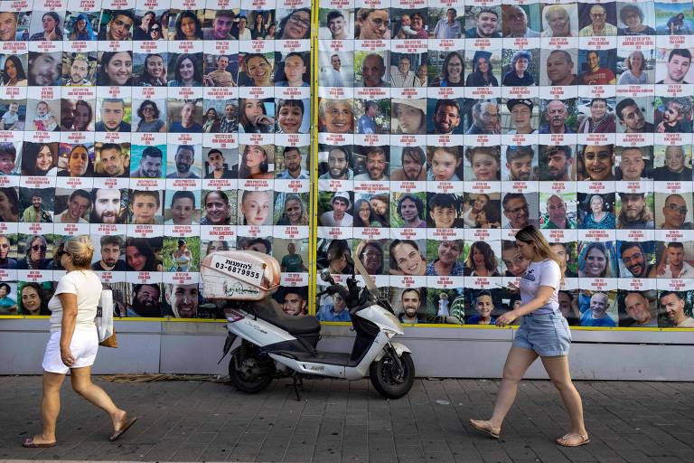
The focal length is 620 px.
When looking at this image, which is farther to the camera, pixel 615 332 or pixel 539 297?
pixel 615 332

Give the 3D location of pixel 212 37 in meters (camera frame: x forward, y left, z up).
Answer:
(7.43, 1.60, 2.31)

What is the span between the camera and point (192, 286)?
7254mm

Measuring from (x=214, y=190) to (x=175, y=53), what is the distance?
5.62 ft

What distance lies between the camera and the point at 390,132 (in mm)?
7262

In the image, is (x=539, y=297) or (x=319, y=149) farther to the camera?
(x=319, y=149)

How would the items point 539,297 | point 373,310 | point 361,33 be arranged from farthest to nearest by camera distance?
point 361,33 > point 373,310 > point 539,297

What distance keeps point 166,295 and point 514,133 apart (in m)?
4.45

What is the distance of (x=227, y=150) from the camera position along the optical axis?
734cm

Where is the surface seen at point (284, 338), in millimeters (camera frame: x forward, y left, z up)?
(6273, 633, -1079)

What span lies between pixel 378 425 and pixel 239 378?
175 cm

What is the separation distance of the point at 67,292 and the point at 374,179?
145 inches

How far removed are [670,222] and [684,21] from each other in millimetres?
2320

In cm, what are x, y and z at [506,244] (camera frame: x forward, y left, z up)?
(712, -182, -15)

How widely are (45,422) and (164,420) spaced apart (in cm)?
105

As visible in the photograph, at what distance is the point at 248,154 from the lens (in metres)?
7.32

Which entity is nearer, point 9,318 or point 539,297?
point 539,297

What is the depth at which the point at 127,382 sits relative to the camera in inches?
274

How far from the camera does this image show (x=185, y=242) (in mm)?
7289

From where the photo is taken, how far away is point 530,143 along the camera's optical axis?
717 centimetres

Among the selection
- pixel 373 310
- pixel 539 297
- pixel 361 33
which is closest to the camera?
pixel 539 297

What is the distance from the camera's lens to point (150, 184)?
24.1ft

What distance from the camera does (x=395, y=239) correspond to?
719 cm
